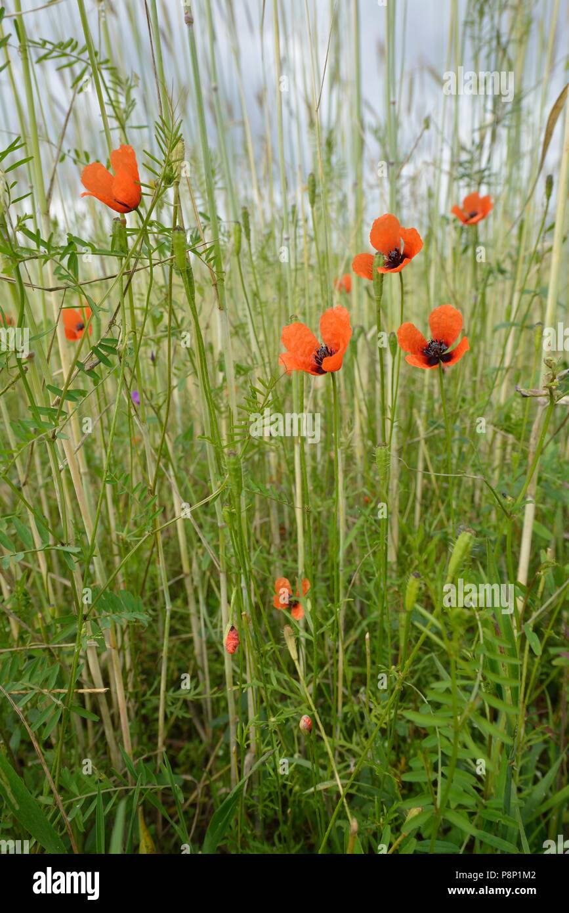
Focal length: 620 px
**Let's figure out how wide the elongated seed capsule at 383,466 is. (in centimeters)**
About 0.4 centimeters

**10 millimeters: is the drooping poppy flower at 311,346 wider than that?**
Yes

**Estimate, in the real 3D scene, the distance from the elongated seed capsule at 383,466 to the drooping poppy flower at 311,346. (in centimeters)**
About 6.2 centimeters

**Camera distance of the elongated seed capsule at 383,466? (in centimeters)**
About 23.3 centimeters

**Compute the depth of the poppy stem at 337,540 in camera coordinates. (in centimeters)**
About 27.8 centimeters

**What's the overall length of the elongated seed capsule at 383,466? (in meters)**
About 0.019 meters

